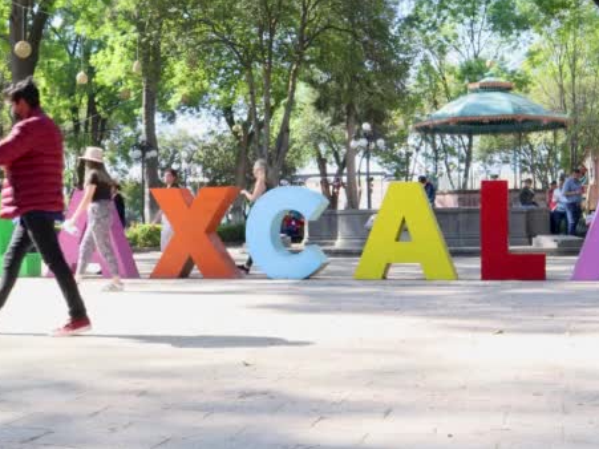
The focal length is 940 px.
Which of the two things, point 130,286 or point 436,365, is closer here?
point 436,365

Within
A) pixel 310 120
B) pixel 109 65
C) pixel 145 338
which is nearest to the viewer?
pixel 145 338

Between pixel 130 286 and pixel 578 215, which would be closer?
pixel 130 286

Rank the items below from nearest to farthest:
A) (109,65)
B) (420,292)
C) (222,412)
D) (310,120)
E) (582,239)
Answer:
(222,412)
(420,292)
(582,239)
(109,65)
(310,120)

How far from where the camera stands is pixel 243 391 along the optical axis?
15.1ft

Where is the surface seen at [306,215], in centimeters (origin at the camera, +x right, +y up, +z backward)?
(9, 11, -1207)

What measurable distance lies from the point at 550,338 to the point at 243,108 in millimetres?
39360

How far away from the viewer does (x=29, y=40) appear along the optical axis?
69.4ft

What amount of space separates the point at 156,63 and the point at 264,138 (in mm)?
3592

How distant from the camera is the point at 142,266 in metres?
17.4

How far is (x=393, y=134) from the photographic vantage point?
5839cm

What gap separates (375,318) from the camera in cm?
773

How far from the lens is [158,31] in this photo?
2376cm

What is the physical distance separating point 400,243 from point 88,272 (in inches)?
209

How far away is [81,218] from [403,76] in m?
13.8

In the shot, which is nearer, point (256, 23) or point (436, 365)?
point (436, 365)

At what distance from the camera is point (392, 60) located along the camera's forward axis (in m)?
24.4

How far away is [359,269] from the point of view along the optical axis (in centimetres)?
1228

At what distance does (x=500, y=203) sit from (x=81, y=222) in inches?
219

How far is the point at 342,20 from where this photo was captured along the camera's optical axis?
24.0 metres

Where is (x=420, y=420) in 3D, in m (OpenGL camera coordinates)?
(0.50, -0.81, -3.91)

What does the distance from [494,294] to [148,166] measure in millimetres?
19611

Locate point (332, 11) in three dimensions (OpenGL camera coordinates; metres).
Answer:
(0.85, 5.44, -23.97)
